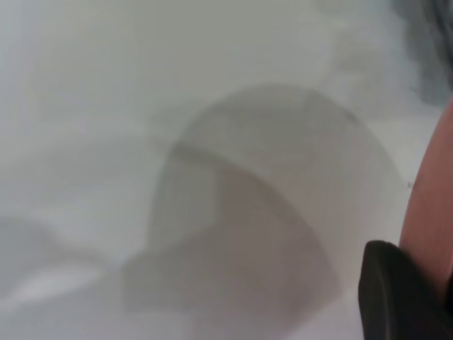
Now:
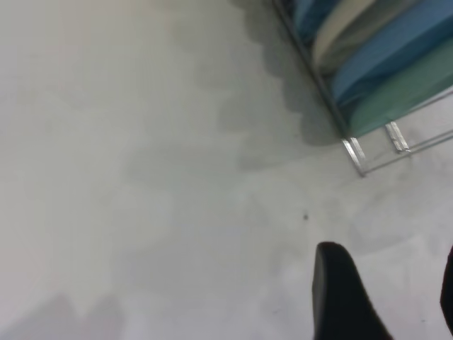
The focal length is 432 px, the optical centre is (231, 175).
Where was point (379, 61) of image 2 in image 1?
out of view
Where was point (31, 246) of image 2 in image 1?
[108, 164]
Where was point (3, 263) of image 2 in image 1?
[74, 178]
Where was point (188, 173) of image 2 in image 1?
[289, 110]
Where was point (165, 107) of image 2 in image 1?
[271, 26]
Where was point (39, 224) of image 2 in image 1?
[120, 140]
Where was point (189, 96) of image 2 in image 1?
[298, 18]
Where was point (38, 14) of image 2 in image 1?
out of view
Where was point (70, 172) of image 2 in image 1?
[159, 84]
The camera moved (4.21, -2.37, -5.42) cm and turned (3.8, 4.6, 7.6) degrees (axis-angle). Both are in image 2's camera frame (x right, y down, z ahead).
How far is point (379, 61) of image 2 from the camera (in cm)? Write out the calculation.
In image 1: out of view, so can't triangulate
Depth ≈ 34.8 cm
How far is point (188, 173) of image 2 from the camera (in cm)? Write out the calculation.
In image 1: (289, 110)
Lens distortion: small
With the camera's turn undone = (289, 110) rotated by (-3.8, -4.6, -7.6) degrees = (247, 135)
Disparity in x = 247 - 188 = 59 px
Pixels from centre = 247 - 231 = 16 px
Depth = (focal length * move right - pixels from centre * move ahead) / disparity = (432 * 4.21 - 16 * (-5.42)) / 59 = (1818.72 - (-86.72)) / 59 = 1905.44 / 59 = 32.3 cm
